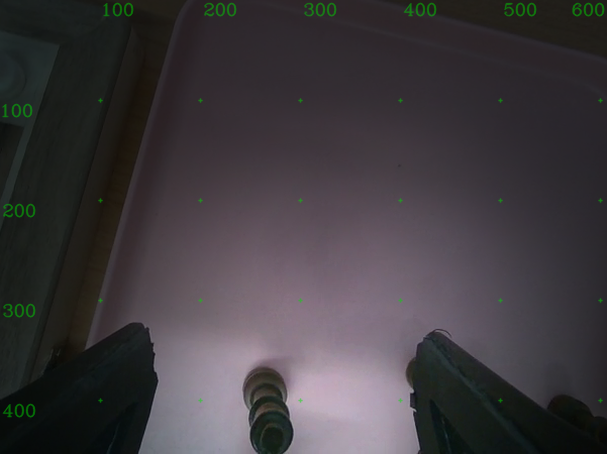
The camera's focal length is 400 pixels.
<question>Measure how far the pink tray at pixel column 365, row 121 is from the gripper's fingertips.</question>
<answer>11.6 centimeters.</answer>
